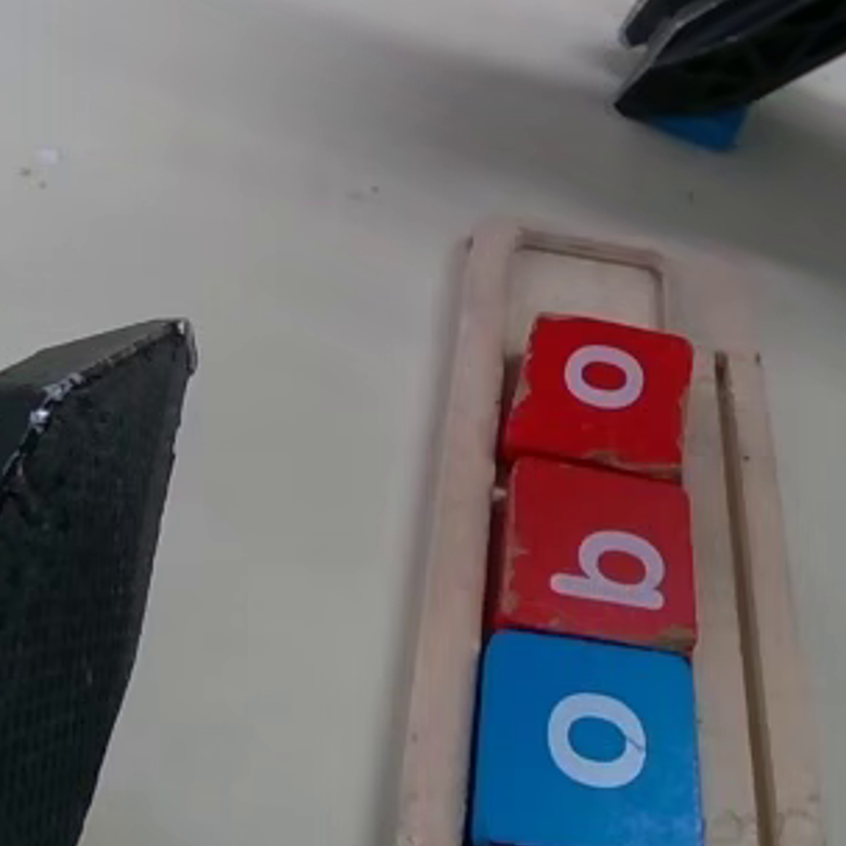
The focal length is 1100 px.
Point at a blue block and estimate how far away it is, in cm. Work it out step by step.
Location: (585, 724)
Edges: (481, 738), (697, 760)
Size in the image = sqrt((697 - 481)^2 + (760 - 738)^2) = 217 px
Actual size: about 3.1 cm
Depth = focal length * actual size / size in the image = 1100 * 3.1 / 217 = 15.7 cm
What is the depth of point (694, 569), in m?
0.177
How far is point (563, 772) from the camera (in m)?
0.151
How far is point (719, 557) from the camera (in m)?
0.186
